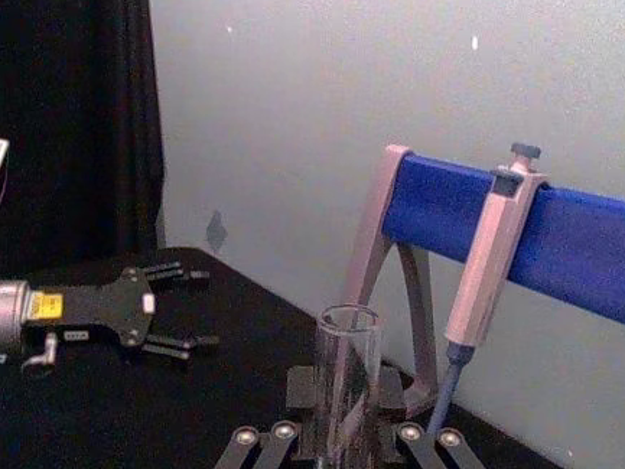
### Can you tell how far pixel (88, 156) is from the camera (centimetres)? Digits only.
105.6

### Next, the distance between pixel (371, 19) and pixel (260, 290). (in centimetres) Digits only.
42.9

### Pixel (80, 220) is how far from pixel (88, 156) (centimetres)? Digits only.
12.3

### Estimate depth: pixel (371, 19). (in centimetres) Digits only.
60.3

